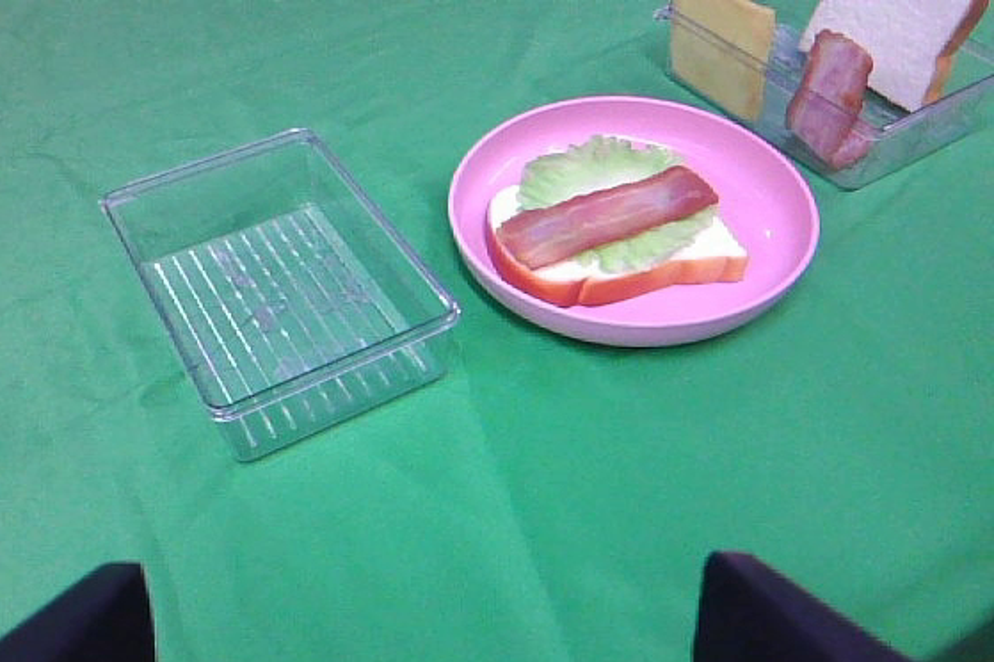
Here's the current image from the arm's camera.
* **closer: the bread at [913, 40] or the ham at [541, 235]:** ham
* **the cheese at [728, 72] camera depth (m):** 0.601
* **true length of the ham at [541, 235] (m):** 0.127
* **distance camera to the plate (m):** 0.528
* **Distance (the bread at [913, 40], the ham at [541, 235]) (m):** 0.307
